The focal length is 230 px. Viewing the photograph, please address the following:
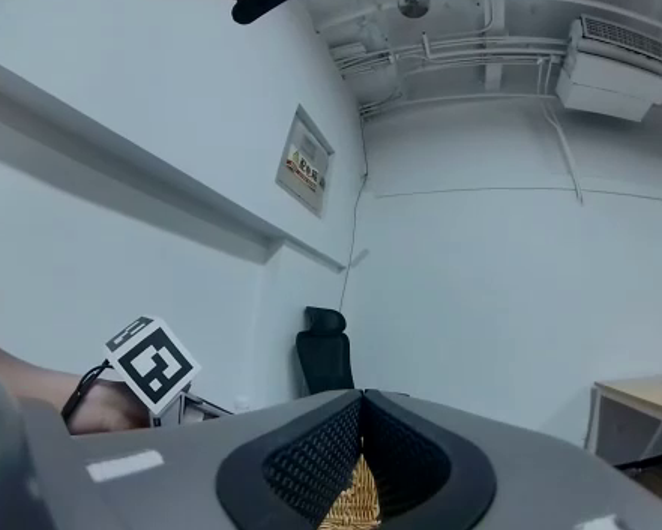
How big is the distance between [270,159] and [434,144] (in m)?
1.425

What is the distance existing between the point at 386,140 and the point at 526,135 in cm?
122.2

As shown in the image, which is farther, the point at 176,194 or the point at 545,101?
the point at 545,101

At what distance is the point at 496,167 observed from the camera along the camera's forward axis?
1389 millimetres

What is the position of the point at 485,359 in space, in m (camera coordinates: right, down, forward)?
(0.939, 0.582, 1.113)

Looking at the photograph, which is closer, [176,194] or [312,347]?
[176,194]

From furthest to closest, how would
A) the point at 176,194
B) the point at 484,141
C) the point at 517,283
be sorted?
the point at 484,141, the point at 517,283, the point at 176,194

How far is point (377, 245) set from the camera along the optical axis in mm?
1698

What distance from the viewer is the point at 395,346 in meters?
1.419

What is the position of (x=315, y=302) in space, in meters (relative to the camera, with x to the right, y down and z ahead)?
(-0.097, 0.233, 1.404)

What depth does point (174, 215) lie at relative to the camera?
2.569 ft

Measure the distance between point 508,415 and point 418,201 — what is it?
162.1 centimetres

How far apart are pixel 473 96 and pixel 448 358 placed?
2.152 meters

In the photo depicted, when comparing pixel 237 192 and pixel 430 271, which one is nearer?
pixel 237 192

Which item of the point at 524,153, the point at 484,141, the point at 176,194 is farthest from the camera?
the point at 484,141

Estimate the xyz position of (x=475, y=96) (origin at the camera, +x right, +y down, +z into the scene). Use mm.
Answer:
(1187, -1504, 1473)

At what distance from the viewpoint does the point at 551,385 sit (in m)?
0.855

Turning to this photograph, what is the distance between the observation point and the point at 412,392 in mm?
1272

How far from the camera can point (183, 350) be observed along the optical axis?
19.8 centimetres

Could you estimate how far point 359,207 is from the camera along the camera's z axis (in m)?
1.845

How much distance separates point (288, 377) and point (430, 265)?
1153mm

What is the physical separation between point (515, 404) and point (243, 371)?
156.5cm

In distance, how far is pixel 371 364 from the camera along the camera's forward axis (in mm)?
1461
